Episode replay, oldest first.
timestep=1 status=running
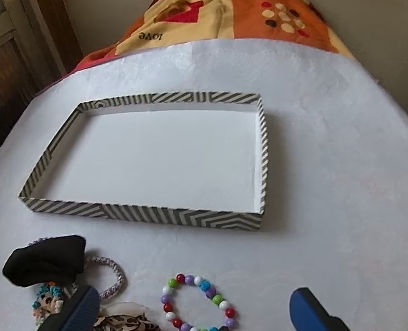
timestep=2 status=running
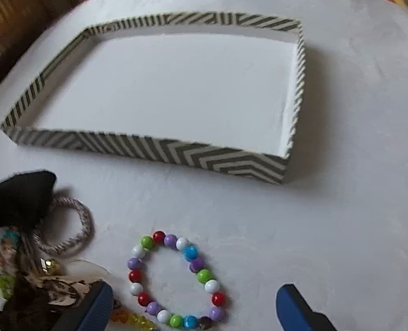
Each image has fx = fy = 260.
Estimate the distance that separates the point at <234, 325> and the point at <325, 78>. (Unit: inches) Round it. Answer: About 10 in.
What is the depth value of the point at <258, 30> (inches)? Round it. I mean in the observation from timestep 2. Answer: About 12 in.
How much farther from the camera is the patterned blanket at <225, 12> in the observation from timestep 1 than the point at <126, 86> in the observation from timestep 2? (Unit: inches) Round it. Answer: 10 in.
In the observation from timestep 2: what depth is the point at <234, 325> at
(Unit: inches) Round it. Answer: About 5 in.
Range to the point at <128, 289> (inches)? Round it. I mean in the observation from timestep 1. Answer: About 9 in.
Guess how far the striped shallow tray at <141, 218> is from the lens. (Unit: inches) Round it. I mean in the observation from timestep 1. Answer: About 11 in.
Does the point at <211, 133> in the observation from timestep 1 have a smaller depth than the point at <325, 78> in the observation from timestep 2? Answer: Nope.
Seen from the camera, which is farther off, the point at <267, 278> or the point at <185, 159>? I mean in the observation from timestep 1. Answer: The point at <185, 159>.
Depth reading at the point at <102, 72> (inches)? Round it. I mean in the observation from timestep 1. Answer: About 20 in.
